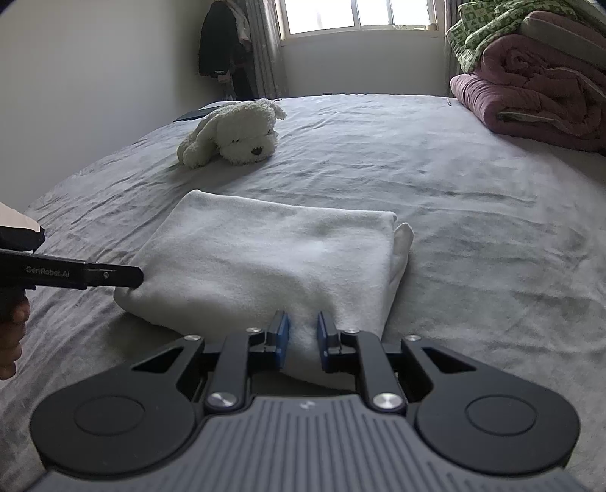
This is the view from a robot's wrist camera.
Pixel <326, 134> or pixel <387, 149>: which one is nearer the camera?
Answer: pixel <387, 149>
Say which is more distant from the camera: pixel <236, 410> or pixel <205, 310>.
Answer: pixel <205, 310>
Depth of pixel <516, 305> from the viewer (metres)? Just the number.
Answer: 0.180
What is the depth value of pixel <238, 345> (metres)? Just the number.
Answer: 0.084
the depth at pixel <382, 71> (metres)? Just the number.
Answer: 1.885
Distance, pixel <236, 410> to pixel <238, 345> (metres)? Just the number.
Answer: 0.031
